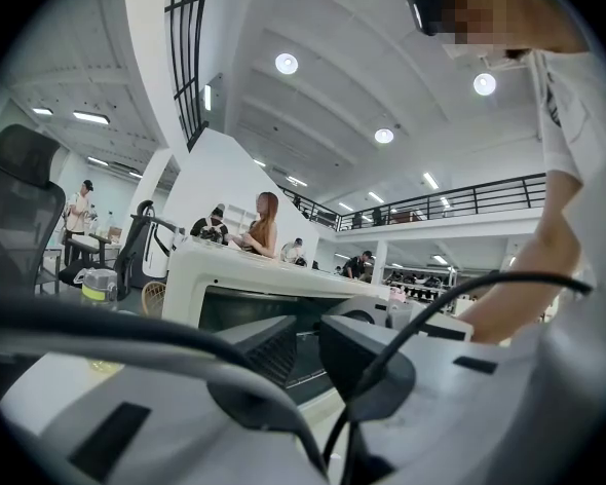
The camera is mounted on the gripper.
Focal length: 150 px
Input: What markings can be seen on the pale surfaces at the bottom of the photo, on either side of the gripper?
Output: There are dark, roughly rectangular patches on the pale surfaces.
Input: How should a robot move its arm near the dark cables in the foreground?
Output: It should move slowly and keep clear of the cables so that it doesn't snag or pull them.
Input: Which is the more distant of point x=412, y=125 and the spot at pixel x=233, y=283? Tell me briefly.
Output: Point x=412, y=125, I'd say.
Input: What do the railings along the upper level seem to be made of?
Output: They seem to be made of metal painted black.
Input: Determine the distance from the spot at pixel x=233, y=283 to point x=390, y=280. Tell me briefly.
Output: The distance is about 469.6 cm.
